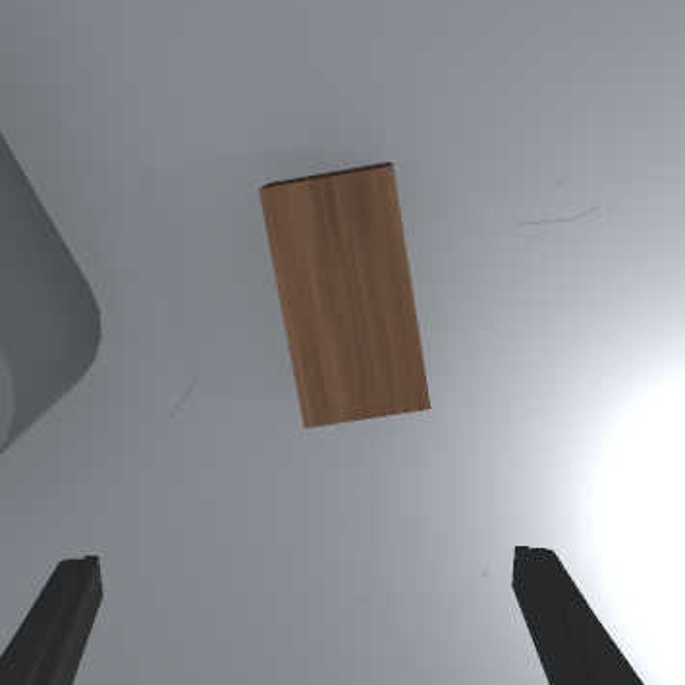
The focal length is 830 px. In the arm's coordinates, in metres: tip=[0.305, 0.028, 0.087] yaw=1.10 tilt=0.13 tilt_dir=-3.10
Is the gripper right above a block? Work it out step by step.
Block: pixel (346, 294)
Spot straight below the gripper: (325, 402)
Error right in the picture ≈ 0.006 m
Error up in the picture ≈ 0.032 m
Picture right, in the arm's axes = (cos(yaw), sin(yaw)) = (cos(1.10), sin(1.10)) = (0.454, 0.891)
Picture up, in the arm's axes = (-sin(yaw), cos(yaw)) = (-0.891, 0.454)
Move = error right × picture right + error up × picture up = 0.006 × (0.454, 0.891) + 0.032 × (-0.891, 0.454) = (-0.026, 0.020) m
New position = tip + move = (0.305, 0.028) + (-0.026, 0.020) = (0.279, 0.048) m
Distance to move = √((-0.026)² + 0.020²) = 0.033 m
Lined up (within 0.02 m)? 0.033 ≥ 0.02, so no
